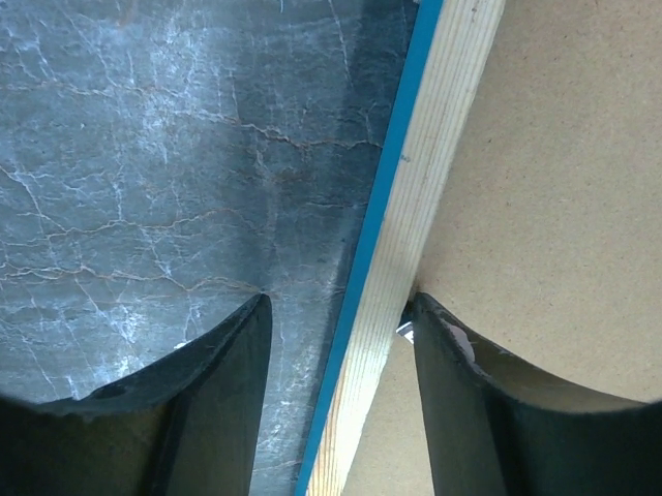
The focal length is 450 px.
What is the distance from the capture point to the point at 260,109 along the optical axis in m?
0.125

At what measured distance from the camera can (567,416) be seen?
0.149 feet

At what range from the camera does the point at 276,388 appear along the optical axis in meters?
0.179

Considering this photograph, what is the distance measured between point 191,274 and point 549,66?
0.125 m

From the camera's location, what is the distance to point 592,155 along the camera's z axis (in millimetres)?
132

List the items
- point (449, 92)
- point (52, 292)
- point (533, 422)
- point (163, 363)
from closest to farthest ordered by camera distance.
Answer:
point (533, 422), point (163, 363), point (449, 92), point (52, 292)

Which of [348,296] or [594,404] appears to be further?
[348,296]

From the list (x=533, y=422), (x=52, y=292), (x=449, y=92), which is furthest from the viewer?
(x=52, y=292)

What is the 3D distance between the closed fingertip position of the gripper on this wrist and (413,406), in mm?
70

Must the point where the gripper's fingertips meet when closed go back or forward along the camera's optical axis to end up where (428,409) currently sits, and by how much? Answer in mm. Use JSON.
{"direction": "back", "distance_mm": 30}

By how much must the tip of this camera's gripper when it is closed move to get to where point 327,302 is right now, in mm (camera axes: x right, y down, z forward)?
(-4, 0, 10)

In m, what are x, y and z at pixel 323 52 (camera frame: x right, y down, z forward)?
(-0.002, -0.052, 0.119)

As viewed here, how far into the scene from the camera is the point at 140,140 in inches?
4.99

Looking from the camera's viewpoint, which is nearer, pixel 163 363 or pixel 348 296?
pixel 163 363

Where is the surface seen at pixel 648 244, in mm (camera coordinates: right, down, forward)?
(108, -1, 148)

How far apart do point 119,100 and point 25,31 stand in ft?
0.082

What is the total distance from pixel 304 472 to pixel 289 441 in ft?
0.070

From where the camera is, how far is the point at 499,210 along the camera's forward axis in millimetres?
141

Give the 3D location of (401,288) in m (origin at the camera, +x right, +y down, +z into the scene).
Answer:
(0.024, 0.014, 0.150)

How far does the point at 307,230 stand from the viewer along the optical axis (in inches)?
5.70

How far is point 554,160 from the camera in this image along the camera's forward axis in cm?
13.3

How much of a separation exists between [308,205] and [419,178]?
0.116 ft

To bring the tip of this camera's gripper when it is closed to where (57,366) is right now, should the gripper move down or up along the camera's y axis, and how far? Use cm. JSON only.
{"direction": "down", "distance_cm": 2.4}

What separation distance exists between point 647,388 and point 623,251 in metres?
0.076

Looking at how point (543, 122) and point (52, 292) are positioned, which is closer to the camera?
point (543, 122)

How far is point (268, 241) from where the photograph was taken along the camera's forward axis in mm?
145

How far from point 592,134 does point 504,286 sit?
0.186 ft
